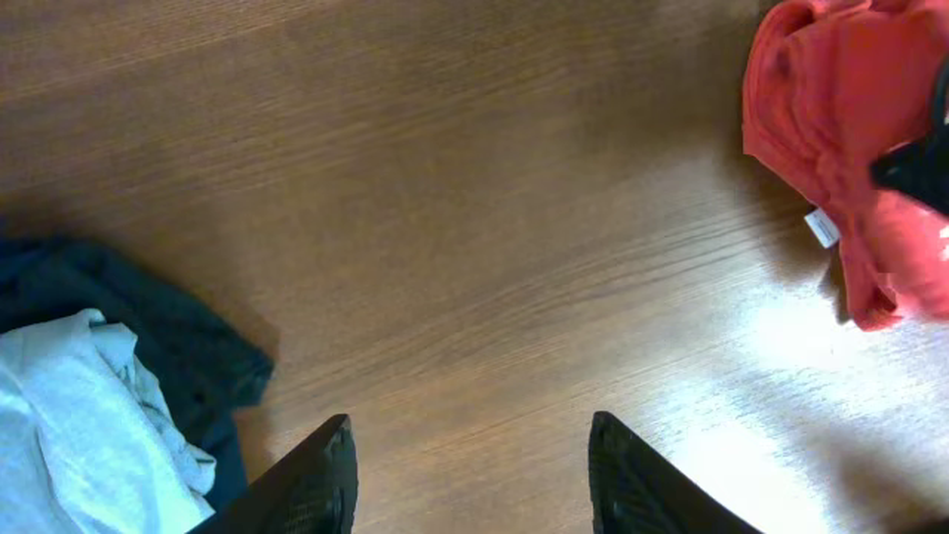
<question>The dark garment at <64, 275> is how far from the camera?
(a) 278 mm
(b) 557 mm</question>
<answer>a</answer>
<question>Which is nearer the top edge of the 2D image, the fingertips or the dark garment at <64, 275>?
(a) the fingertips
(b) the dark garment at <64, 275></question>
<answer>b</answer>
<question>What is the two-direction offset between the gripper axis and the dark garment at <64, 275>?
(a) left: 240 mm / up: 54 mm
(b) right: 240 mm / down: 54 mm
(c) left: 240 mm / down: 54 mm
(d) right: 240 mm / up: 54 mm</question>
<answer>c</answer>
